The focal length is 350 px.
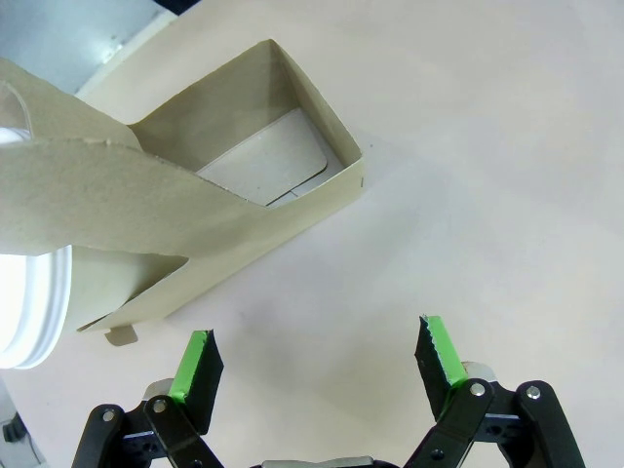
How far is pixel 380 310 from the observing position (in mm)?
231

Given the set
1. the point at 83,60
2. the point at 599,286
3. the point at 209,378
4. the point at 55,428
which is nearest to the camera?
the point at 209,378

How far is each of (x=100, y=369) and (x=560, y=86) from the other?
0.461 meters

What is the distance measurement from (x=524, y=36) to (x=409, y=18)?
10.3 centimetres

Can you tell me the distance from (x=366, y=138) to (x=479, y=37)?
0.453 ft

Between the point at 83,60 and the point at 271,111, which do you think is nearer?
the point at 271,111

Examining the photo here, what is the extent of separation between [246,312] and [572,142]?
0.285 metres

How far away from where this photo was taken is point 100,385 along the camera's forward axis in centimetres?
25.7

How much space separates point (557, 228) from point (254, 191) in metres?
0.225

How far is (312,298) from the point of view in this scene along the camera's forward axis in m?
0.238

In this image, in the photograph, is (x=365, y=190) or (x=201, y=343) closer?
(x=201, y=343)

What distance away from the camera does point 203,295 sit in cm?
24.9

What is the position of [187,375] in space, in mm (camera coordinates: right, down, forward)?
(-41, 45, 106)

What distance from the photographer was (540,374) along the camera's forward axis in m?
0.210

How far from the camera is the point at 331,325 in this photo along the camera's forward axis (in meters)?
0.235

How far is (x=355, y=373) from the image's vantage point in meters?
0.230

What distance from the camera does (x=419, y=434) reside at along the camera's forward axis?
22.0 cm

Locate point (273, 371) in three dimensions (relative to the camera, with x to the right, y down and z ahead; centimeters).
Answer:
(-2.7, 9.4, 23.8)

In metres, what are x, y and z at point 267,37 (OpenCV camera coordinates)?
(-0.037, -0.168, 0.261)

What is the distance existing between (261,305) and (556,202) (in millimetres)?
230

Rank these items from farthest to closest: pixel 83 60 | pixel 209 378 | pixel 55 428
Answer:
pixel 83 60 > pixel 55 428 > pixel 209 378

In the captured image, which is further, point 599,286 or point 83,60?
point 83,60

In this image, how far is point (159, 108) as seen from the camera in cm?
18.4
